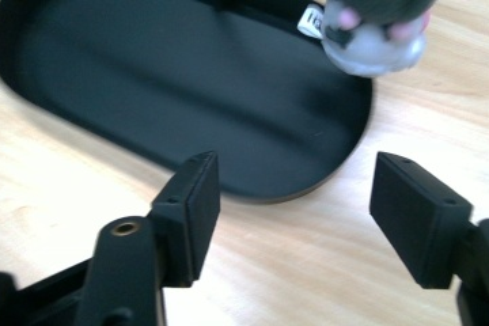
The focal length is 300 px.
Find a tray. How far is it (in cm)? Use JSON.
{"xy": [188, 82], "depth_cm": 23.0}
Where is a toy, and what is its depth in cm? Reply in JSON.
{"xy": [374, 35], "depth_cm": 15.3}
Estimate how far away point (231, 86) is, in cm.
22.7
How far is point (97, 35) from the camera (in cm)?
24.6
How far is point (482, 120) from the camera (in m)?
0.213
